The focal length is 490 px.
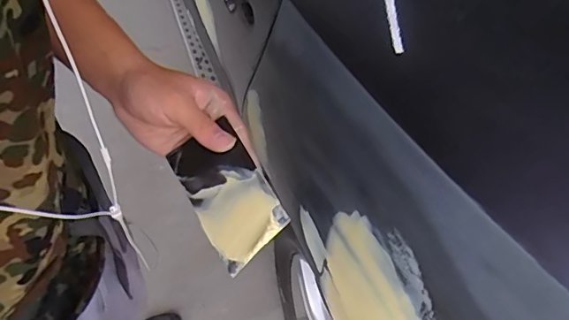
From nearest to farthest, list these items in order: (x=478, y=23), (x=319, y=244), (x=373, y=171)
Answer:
(x=373, y=171) → (x=478, y=23) → (x=319, y=244)

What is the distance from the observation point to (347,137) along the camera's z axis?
0.458m

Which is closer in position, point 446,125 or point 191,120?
point 191,120

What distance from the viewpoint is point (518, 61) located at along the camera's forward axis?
447mm

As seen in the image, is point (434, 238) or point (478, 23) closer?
point (434, 238)

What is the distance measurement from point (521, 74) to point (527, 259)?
0.219 meters

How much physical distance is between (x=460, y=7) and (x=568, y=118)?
0.477ft

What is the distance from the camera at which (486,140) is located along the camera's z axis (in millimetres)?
531

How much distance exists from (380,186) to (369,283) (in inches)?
3.80

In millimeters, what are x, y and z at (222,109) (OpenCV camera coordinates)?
(-52, -42, 408)

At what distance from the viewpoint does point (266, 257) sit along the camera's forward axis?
1402 millimetres

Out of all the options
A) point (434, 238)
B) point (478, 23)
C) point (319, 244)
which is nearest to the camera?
point (434, 238)

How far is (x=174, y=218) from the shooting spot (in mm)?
1452

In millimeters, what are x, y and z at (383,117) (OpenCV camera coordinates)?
(81, -35, 402)

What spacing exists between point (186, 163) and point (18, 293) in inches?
6.79

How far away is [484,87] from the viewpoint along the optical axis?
0.502 m

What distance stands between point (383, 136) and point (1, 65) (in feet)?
0.910

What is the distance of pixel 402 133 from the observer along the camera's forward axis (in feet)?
1.264

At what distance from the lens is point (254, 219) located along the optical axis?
0.376 metres

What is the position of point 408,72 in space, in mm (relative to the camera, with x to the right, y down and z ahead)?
(147, -104, 583)

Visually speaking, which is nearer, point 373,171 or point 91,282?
point 373,171

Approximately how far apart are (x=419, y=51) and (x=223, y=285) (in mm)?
1008

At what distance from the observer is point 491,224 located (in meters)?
0.315
